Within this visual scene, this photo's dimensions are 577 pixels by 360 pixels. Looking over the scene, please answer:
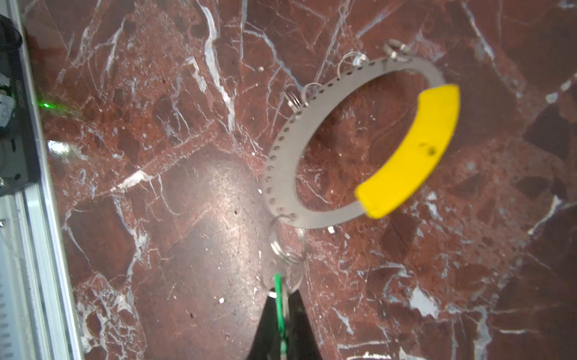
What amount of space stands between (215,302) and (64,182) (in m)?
0.215

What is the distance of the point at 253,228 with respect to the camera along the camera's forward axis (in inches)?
6.86

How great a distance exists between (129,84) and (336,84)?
0.205 metres

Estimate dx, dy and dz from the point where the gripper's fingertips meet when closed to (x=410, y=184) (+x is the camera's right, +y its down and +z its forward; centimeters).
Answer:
(5.9, -4.9, -0.3)

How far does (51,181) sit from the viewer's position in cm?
23.3

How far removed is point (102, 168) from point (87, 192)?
3.3 cm

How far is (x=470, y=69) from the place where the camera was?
13.8cm

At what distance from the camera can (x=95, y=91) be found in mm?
219

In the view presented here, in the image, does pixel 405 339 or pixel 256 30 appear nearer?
pixel 405 339

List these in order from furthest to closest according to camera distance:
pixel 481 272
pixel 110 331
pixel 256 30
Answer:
pixel 110 331 → pixel 256 30 → pixel 481 272

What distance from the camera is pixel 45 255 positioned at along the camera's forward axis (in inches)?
9.17

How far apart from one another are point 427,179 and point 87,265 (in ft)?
1.089

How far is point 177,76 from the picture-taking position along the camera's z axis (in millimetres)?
194

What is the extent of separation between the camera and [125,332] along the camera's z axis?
20.5 cm

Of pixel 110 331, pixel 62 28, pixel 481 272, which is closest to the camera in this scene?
pixel 481 272

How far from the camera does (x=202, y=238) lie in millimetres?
186

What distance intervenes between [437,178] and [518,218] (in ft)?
0.170

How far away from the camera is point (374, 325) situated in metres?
0.151

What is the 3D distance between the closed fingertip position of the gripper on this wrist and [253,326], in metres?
0.105

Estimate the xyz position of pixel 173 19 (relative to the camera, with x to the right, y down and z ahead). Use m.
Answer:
(-0.103, -0.146, 0.196)

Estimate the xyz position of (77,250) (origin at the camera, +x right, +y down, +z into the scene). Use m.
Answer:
(-0.222, 0.071, 0.222)

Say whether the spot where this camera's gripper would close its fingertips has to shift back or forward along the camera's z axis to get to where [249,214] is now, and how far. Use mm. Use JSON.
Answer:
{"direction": "forward", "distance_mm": 81}

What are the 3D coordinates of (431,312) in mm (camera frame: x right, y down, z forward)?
(106, 86, 142)

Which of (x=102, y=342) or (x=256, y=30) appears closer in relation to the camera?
(x=256, y=30)

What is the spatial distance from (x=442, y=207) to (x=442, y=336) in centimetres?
8.4

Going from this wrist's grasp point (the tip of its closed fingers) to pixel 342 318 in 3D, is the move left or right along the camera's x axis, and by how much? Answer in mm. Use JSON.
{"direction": "right", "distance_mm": 49}

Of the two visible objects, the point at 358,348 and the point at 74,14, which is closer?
the point at 358,348
